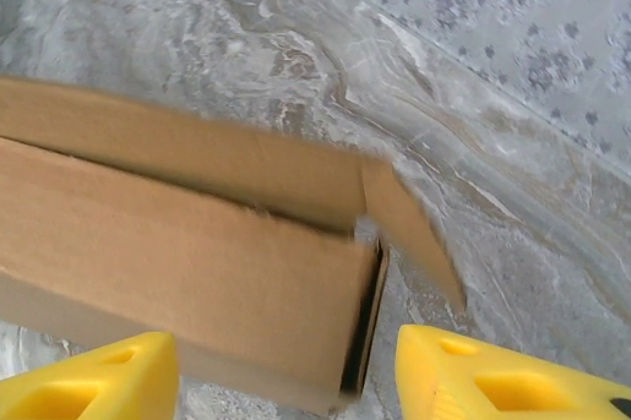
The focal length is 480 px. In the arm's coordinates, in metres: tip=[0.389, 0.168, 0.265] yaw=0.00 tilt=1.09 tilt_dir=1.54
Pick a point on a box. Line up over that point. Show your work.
Box: pixel (92, 218)
Going straight down, the gripper lands: below the picture
Gap right in the picture: about -0.063 m
Gap up in the picture: about 0.059 m
Picture right, in the arm's axes = (cos(yaw), sin(yaw)) = (cos(0.00), sin(0.00)) = (1.000, 0.000)
Picture up, in the arm's axes = (-sin(yaw), cos(yaw)) = (0.000, 1.000)
Move = gap right * picture right + gap up * picture up = -0.063 * (1.000, 0.000) + 0.059 * (0.000, 1.000) = (-0.063, 0.059) m
Goal = tip + move = (0.389, 0.168) + (-0.063, 0.059) = (0.326, 0.227) m
Length of the move = sqrt((-0.063)^2 + 0.059^2) = 0.086 m
Lined up before the move (within 0.02 m)? 0.086 >= 0.02, so no
